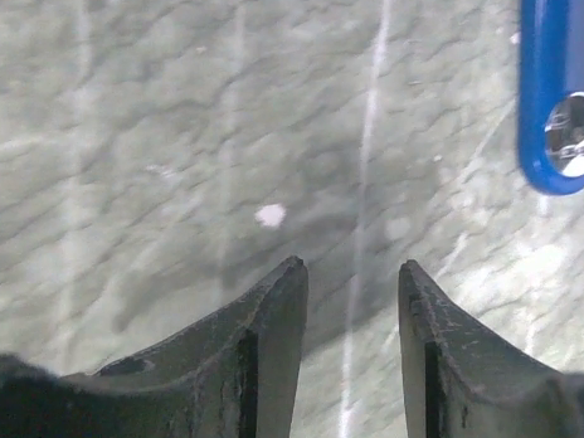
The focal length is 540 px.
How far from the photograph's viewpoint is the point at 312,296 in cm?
15.8

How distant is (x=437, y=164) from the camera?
165 mm

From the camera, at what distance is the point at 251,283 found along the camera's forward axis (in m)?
0.15

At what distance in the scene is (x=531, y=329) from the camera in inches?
7.54

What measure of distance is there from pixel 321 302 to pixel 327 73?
0.07 meters

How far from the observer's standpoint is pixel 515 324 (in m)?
0.19

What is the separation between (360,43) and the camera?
0.15 meters

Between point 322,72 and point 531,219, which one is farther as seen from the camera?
point 531,219

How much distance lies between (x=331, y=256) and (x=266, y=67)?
5.6cm

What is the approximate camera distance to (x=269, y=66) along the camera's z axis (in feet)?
0.47

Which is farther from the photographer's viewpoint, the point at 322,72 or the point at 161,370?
the point at 322,72

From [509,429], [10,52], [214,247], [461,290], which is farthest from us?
[461,290]

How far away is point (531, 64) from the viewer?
0.16 metres

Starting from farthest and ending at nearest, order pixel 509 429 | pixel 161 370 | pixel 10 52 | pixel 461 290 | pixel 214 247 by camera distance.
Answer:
pixel 461 290
pixel 214 247
pixel 10 52
pixel 161 370
pixel 509 429

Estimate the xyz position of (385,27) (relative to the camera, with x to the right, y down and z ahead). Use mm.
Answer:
(27, -54, 151)

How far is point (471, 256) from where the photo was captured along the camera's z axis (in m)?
0.18

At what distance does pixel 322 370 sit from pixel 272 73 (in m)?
0.09

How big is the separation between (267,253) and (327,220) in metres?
0.02

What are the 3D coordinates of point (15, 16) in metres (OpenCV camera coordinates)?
(-0.057, -0.043, 0.122)

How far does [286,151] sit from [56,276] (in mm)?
63

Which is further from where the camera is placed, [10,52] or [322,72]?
[322,72]

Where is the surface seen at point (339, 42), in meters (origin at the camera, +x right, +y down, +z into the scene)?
(0.013, -0.048, 0.147)

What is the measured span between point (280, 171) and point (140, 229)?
0.124 ft
